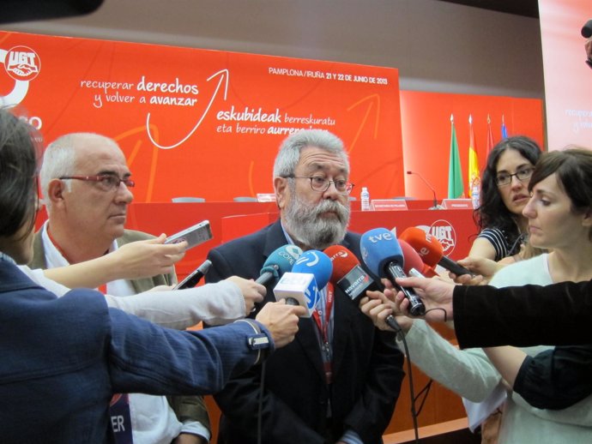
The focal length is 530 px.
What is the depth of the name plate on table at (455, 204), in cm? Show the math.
Edges: (441, 203), (472, 203)
Physical size ≈ 27.8 cm
Apparent size = 472 − 441 = 31 px
Depth = focal length × physical size / apparent size = 530 × 27.8 / 31 = 475.3 cm
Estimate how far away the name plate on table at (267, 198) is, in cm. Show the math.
Edges: (256, 197), (275, 198)
Physical size ≈ 16.5 cm
Apparent size = √((275 − 256)² + (198 − 197)²) = 19 px
Depth = focal length × physical size / apparent size = 530 × 16.5 / 19 = 460.3 cm
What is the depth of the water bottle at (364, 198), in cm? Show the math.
Edges: (364, 186), (365, 210)
Physical size ≈ 20.7 cm
Apparent size = √((365 − 364)² + (210 − 186)²) = 24 px
Depth = focal length × physical size / apparent size = 530 × 20.7 / 24 = 457.1 cm
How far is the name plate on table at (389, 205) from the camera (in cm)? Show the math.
Edges: (371, 205), (407, 205)
Physical size ≈ 29.4 cm
Apparent size = 407 − 371 = 36 px
Depth = focal length × physical size / apparent size = 530 × 29.4 / 36 = 432.8 cm
